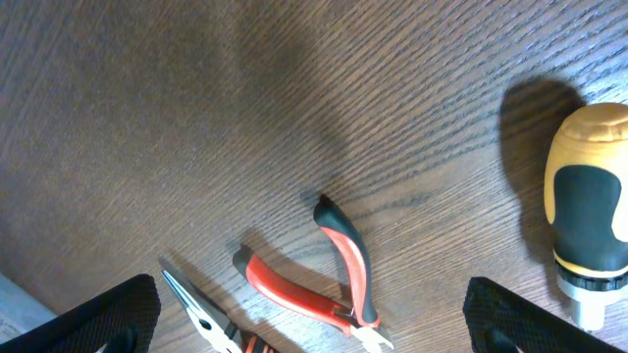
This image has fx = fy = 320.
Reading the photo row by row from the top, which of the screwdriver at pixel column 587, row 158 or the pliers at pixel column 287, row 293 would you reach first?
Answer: the screwdriver
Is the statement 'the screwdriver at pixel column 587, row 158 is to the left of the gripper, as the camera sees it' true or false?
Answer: false
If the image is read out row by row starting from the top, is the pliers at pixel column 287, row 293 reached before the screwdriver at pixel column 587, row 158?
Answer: no
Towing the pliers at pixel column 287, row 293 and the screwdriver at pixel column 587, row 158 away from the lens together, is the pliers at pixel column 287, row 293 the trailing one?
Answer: no
